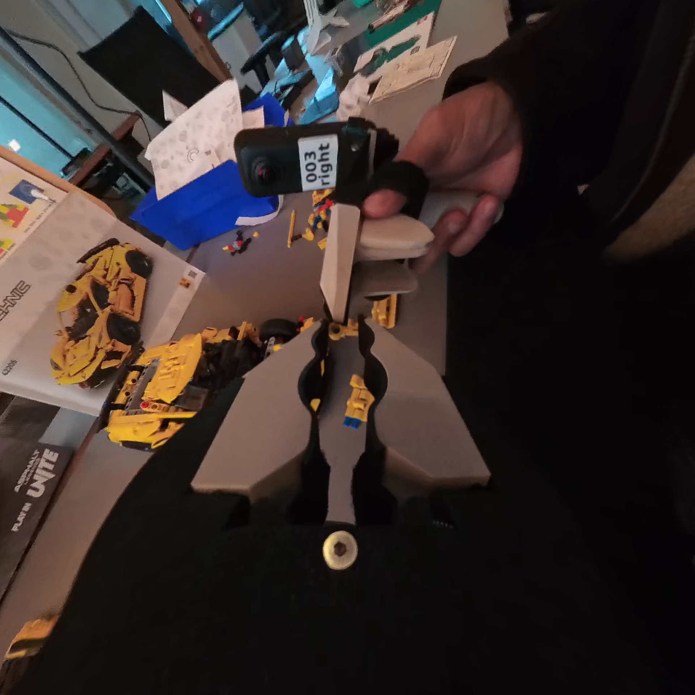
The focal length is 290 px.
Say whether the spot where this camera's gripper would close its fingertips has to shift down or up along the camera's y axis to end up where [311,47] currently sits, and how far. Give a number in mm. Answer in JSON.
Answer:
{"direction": "up", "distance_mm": 1008}

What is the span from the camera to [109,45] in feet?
3.305

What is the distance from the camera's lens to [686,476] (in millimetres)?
135

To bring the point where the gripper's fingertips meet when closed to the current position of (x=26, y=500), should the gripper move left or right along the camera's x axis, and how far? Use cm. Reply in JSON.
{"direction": "left", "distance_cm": 40.4}

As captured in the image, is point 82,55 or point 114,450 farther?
point 82,55

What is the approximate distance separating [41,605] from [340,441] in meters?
0.373

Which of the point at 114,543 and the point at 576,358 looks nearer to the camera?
the point at 114,543

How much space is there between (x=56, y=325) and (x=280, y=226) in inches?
12.71

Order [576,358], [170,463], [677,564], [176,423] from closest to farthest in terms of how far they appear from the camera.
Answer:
[170,463] → [677,564] → [576,358] → [176,423]

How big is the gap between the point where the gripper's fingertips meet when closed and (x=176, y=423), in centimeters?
21.4

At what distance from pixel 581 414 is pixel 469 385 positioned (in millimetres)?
59

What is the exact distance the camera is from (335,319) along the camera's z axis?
0.489 feet

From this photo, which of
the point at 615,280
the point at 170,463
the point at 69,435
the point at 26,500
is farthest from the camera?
the point at 69,435

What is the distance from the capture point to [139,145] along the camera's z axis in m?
1.785

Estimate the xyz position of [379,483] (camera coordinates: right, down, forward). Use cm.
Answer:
(2.3, 9.6, 20.7)

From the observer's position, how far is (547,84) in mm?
178

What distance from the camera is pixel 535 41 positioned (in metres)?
0.177

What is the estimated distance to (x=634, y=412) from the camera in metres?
0.148

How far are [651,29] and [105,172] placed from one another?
2.340m

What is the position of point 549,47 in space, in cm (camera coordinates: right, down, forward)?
(12.2, -18.1, 17.6)

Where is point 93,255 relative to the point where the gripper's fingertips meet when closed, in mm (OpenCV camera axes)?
(-353, -114, 254)

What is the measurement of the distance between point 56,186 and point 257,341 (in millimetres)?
417

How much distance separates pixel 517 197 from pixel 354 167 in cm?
13.3

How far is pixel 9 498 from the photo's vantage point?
0.355 meters

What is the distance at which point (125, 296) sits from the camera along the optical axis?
42.5cm

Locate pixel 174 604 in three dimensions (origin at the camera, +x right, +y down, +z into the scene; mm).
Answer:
(-26, 38, 44)

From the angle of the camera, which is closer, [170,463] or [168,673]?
[168,673]
